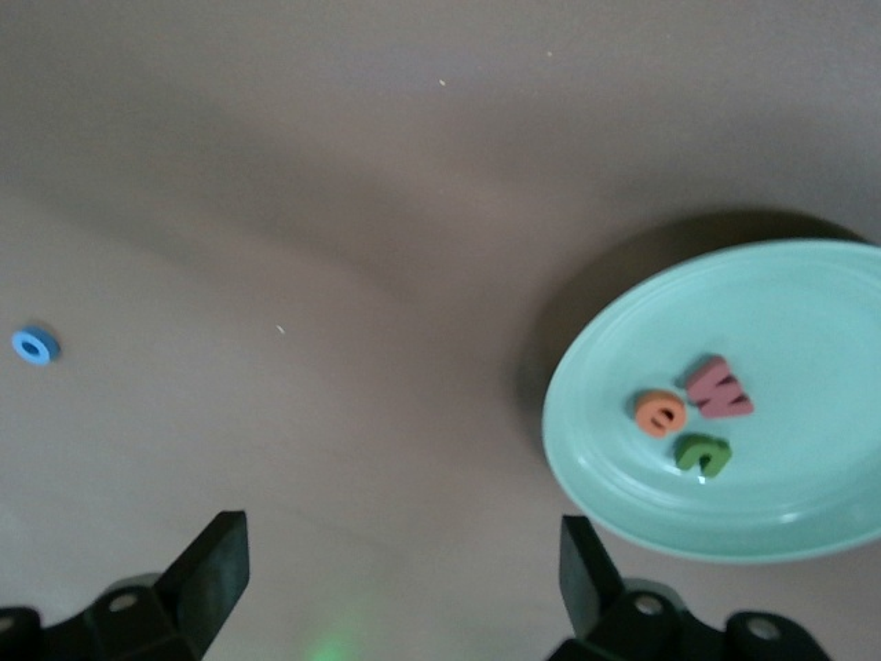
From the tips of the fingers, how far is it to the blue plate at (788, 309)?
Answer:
19.5 cm
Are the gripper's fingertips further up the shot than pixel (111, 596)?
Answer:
yes
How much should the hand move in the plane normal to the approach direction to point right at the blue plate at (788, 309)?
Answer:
right 16.6 cm and up 6.1 cm
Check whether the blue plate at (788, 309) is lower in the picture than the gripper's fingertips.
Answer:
no
